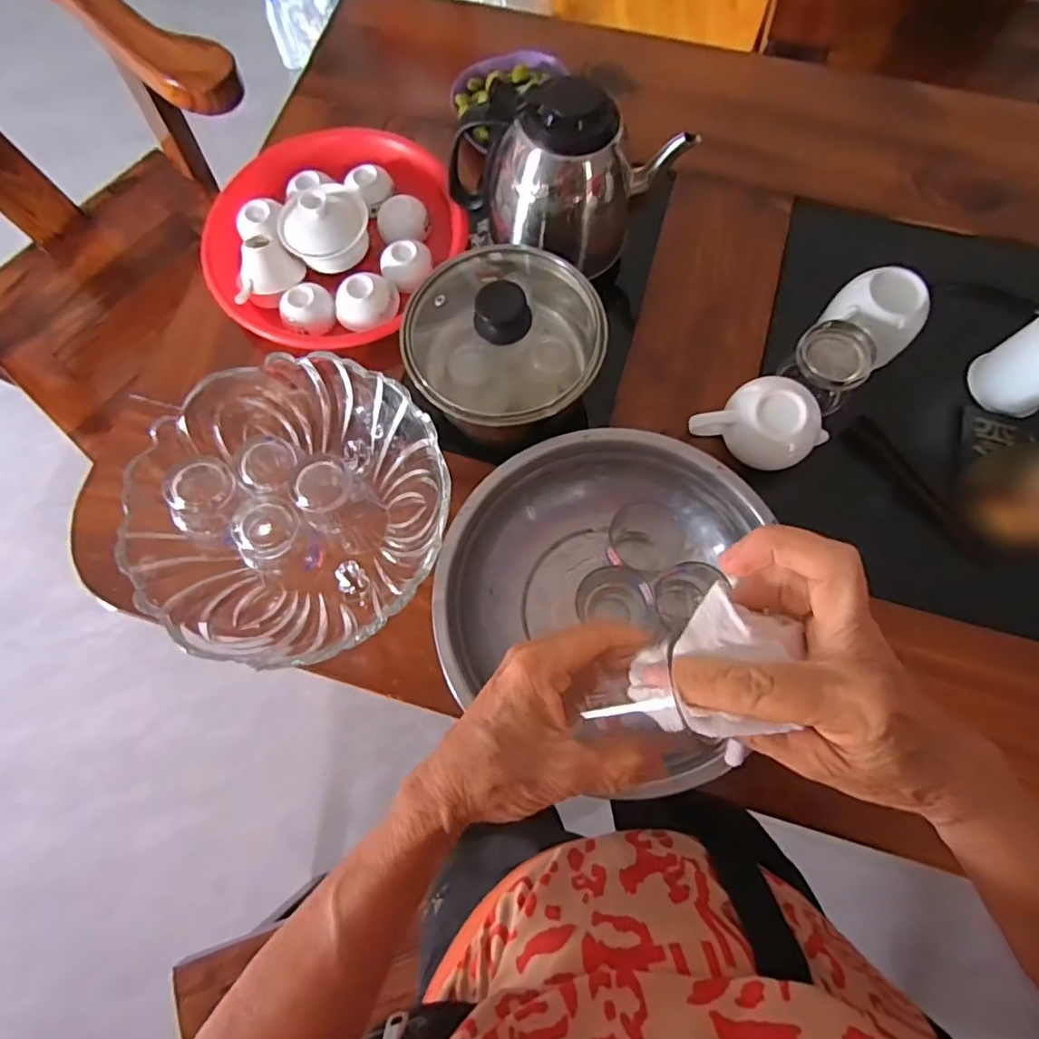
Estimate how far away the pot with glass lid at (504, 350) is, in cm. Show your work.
Opposite edges: (505, 245), (505, 457)
Real size: about 17.8 cm
Apparent size = 457 - 245 = 212 px
Focal length: about 580 px
Depth = focal length * real size / apparent size = 580 * 17.8 / 212 = 48.7 cm
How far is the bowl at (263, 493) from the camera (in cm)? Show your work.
Opposite edges: (122, 511), (449, 511)
Real size: about 25.4 cm
Apparent size = 449 - 122 = 327 px
Depth = focal length * real size / apparent size = 580 * 25.4 / 327 = 45.1 cm
